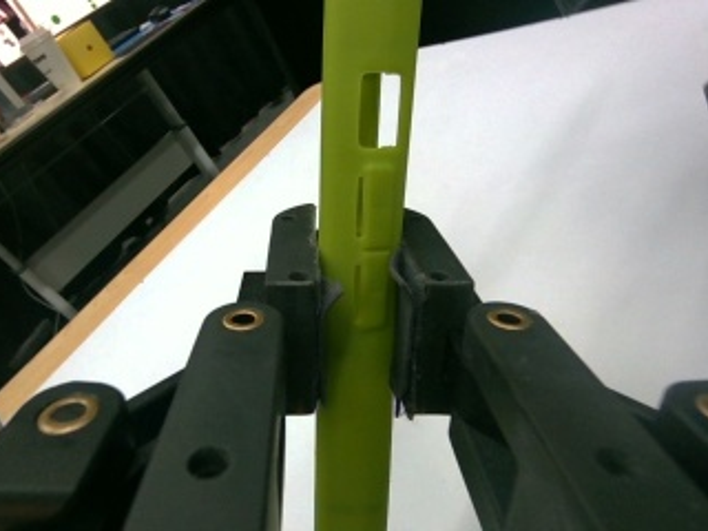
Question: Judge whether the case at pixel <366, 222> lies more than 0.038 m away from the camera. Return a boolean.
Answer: true

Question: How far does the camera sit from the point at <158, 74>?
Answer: about 2.090 m

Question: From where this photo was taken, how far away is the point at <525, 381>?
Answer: about 0.065 m

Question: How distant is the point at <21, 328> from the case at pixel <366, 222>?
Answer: about 1.740 m

